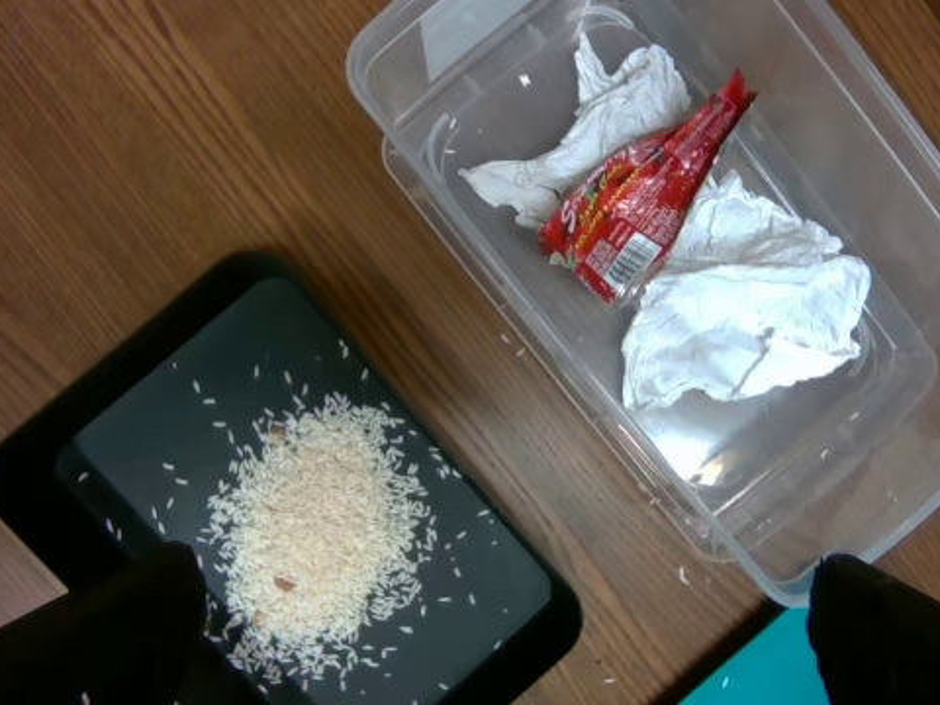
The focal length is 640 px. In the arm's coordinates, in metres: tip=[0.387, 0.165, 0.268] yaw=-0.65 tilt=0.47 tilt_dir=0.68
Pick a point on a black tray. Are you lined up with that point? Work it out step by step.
Black tray: pixel (79, 476)
Going straight down, the gripper lands at: (449, 413)
Error right in the image ≈ -0.201 m
Error up in the image ≈ -0.036 m
Image right, in the arm's axes = (cos(yaw), sin(yaw)) = (cos(-0.65), sin(-0.65)) = (0.796, -0.605)
Image up, in the arm's axes = (-sin(yaw), cos(yaw)) = (0.605, 0.796)
Move = error right × image right + error up × image up = -0.201 × (0.796, -0.605) + (-0.036) × (0.605, 0.796) = (-0.182, 0.093) m
Target = tip + move = (0.387, 0.165) + (-0.182, 0.093) = (0.205, 0.258) m
Distance to move = √((-0.182)² + 0.093²) = 0.204 m
Lined up (within 0.02 m)? 0.204 ≥ 0.02, so no
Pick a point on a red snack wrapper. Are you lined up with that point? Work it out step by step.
Red snack wrapper: pixel (613, 228)
Going straight down, the gripper lands at: (449, 413)
Error right in the image ≈ 0.087 m
Error up in the image ≈ 0.104 m
Image right, in the arm's axes = (cos(yaw), sin(yaw)) = (cos(-0.65), sin(-0.65)) = (0.796, -0.605)
Image up, in the arm's axes = (-sin(yaw), cos(yaw)) = (0.605, 0.796)
Move = error right × image right + error up × image up = 0.087 × (0.796, -0.605) + 0.104 × (0.605, 0.796) = (0.132, 0.030) m
Target = tip + move = (0.387, 0.165) + (0.132, 0.030) = (0.519, 0.195) m
Distance to move = √(0.132² + 0.030²) = 0.135 m
Lined up (within 0.02 m)? 0.135 ≥ 0.02, so no
